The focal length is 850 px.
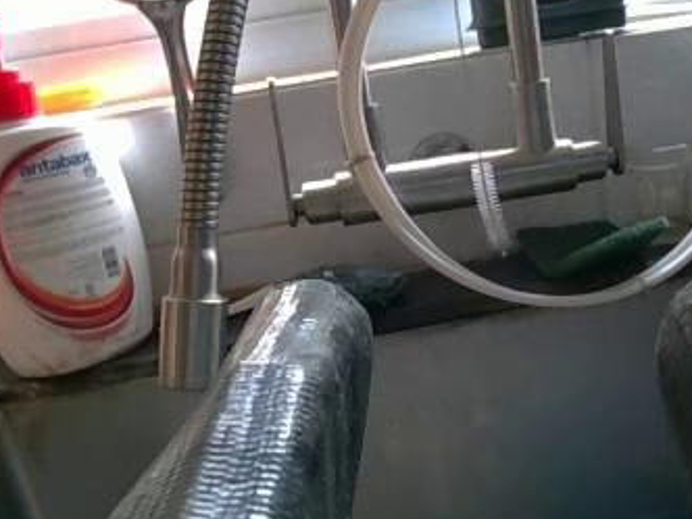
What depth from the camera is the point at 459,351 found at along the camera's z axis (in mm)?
461

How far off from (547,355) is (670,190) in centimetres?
12.3

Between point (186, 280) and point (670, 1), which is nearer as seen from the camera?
point (186, 280)

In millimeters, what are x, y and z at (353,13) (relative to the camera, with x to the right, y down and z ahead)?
(4, -127, 435)

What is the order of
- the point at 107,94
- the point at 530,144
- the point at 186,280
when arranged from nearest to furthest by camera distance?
the point at 186,280, the point at 530,144, the point at 107,94

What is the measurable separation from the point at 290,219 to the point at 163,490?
0.406 meters

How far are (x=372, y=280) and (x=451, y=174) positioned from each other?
0.245ft

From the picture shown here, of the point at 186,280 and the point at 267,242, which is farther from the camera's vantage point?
the point at 267,242

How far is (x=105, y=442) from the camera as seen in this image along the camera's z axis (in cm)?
47.0

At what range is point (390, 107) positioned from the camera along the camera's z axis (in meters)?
0.490

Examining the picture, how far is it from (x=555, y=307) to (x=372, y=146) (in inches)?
5.30

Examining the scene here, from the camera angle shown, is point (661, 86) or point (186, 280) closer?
point (186, 280)

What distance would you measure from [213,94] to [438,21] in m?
0.227

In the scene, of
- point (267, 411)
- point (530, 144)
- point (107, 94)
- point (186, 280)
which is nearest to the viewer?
point (267, 411)

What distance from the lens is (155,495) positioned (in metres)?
0.064

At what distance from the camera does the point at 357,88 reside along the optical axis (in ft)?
1.444

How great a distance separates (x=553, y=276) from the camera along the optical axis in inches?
17.81

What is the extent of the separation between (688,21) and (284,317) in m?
0.459

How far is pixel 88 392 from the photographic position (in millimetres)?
464

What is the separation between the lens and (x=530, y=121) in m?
0.448

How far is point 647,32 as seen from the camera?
1.526 feet

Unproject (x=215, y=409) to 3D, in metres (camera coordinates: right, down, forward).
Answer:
(-0.011, 0.012, 0.070)

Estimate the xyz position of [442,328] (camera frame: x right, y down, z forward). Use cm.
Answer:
(5.4, 3.8, 45.8)
